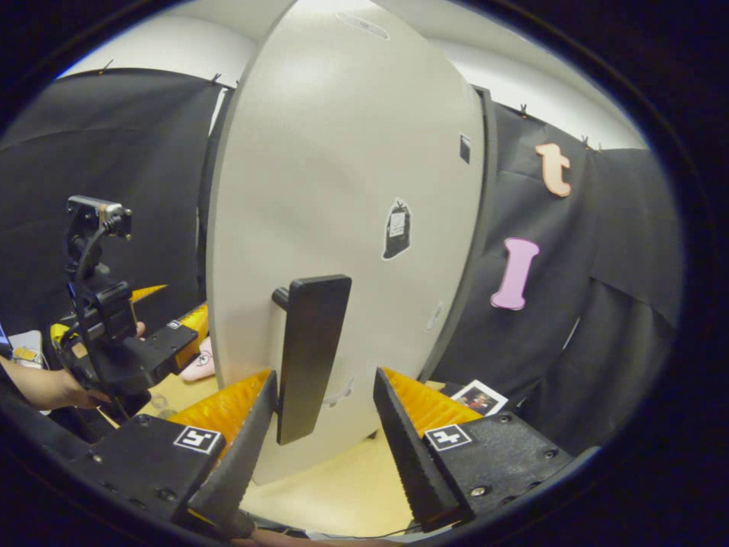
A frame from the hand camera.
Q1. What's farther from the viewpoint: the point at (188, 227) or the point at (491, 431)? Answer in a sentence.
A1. It's the point at (188, 227).

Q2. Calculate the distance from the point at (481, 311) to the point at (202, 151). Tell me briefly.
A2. 134.2 centimetres

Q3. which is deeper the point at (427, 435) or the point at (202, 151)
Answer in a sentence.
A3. My answer is the point at (202, 151).

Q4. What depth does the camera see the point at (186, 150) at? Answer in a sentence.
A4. I'd say 68.1 centimetres.

